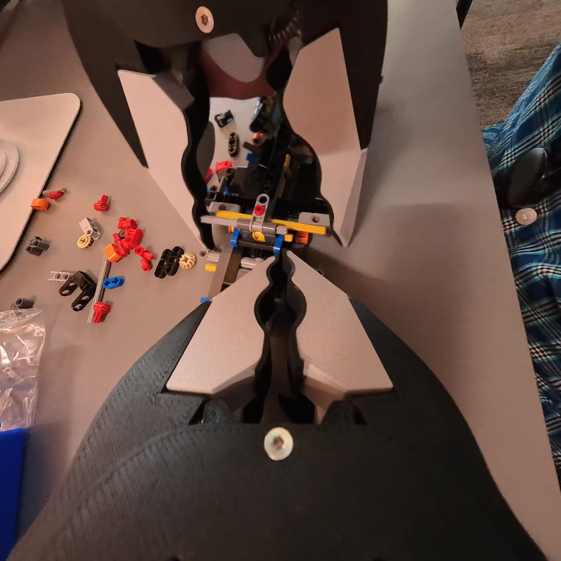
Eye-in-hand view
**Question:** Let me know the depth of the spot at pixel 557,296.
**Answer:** The camera is 0.115 metres from the spot at pixel 557,296.

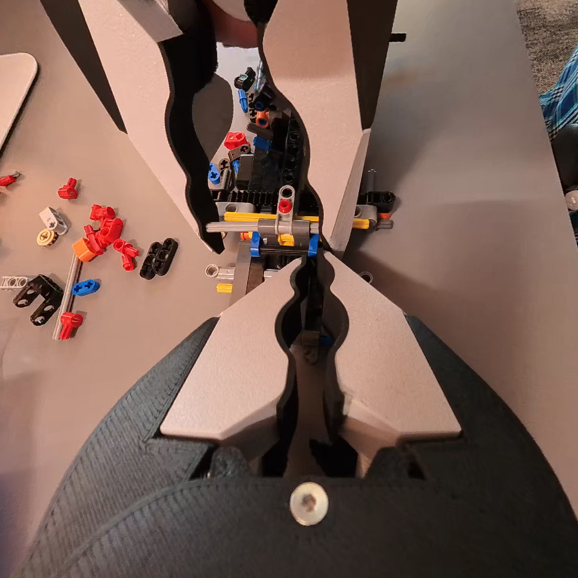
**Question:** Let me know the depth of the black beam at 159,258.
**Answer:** The camera is 0.190 metres from the black beam at 159,258.

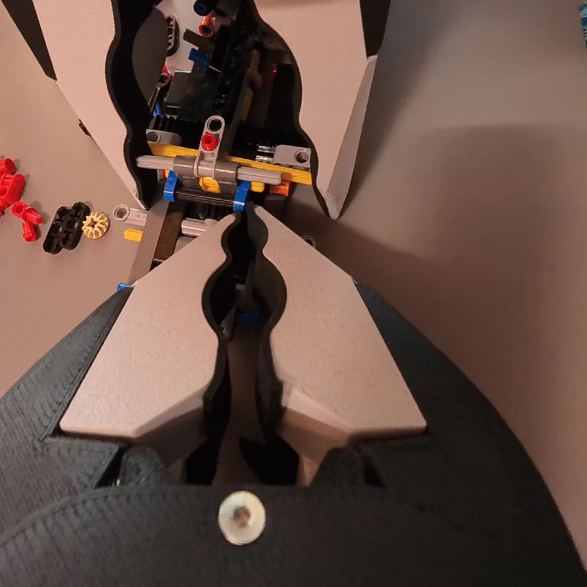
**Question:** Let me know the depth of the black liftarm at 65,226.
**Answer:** The camera is 0.162 metres from the black liftarm at 65,226.

